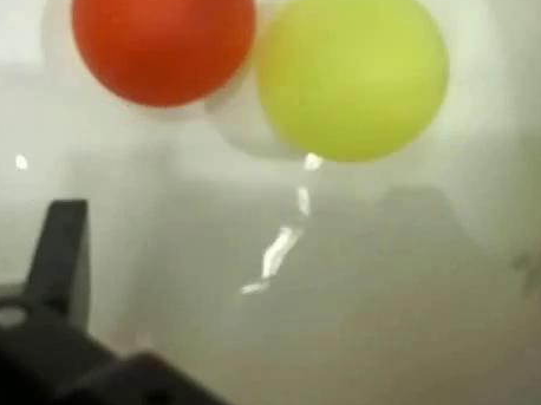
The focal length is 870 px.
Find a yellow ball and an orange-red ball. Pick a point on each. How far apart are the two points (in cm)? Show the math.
Yellow ball: pixel (350, 47), depth ≈ 18.3 cm
Orange-red ball: pixel (165, 12), depth ≈ 17.6 cm
Offset in the image plane ≈ 3.9 cm
Depth offset = 18.3 - 17.6 = 0.7 cm
Distance = √(offset in the image plane² + depth offset²) = √(3.9² + 0.7²) = 4.0 cm
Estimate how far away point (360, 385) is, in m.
0.192
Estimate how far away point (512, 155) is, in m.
0.196
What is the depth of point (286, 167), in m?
0.215
